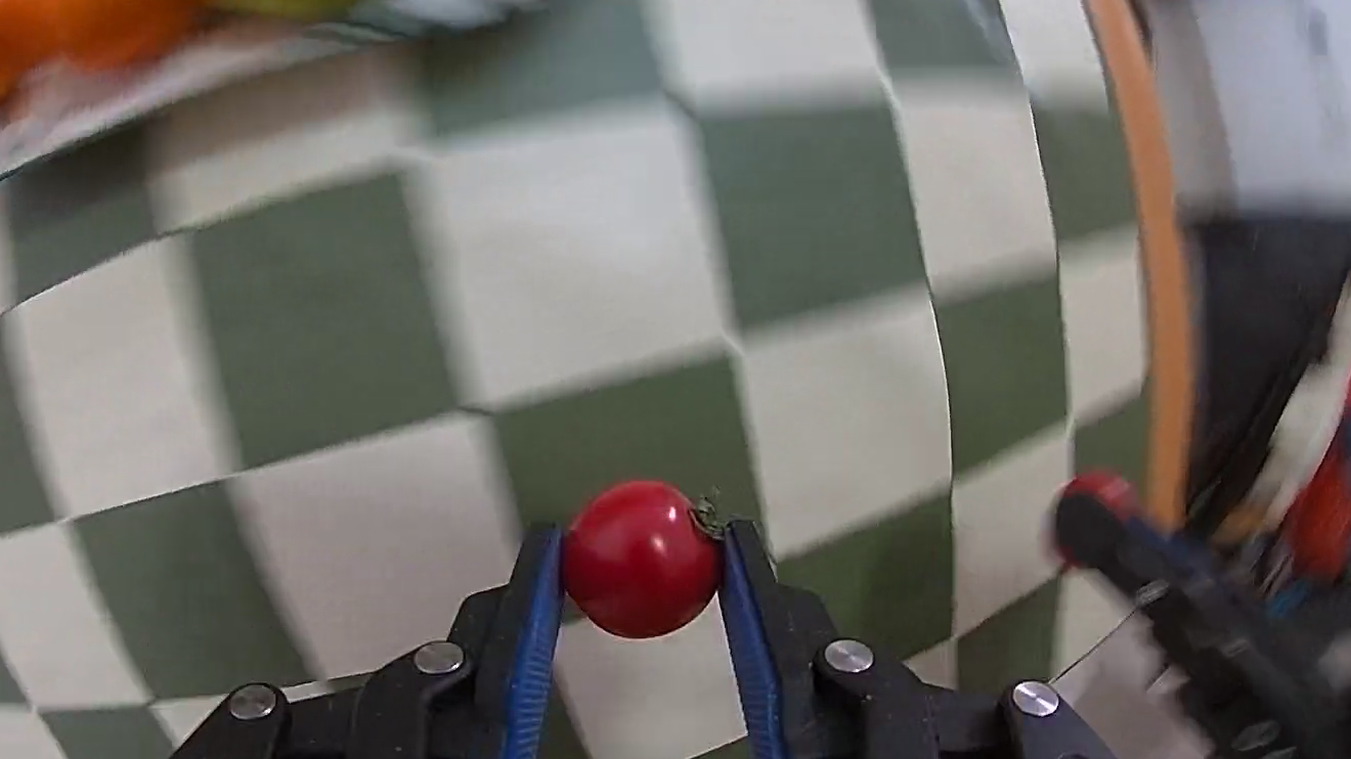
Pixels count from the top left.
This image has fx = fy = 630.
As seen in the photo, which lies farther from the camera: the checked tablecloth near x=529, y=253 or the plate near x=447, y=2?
the checked tablecloth
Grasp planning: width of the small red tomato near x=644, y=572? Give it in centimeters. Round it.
Roughly 3 cm.
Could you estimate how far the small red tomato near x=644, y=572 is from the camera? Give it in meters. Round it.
Somewhere near 0.11 m.
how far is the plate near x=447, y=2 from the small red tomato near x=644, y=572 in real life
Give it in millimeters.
About 144 mm.
